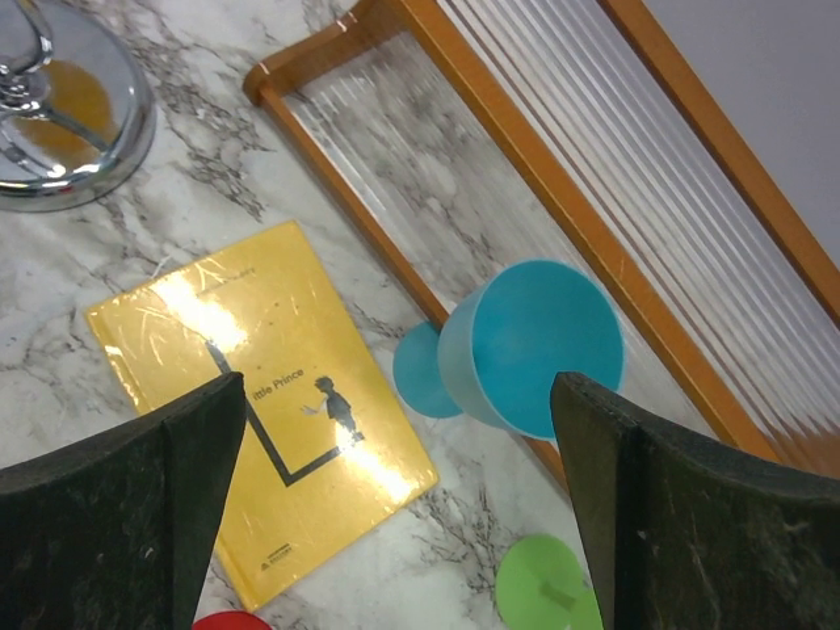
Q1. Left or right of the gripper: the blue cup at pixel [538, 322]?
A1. Right.

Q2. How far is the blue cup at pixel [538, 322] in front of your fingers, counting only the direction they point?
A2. 10.0 centimeters.

